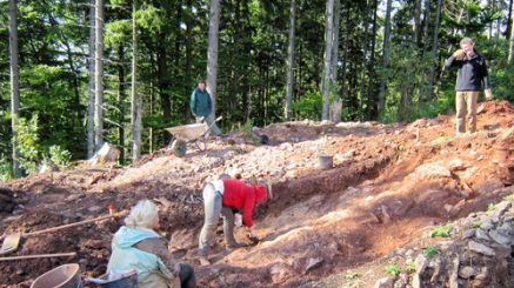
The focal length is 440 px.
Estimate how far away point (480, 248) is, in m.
4.008
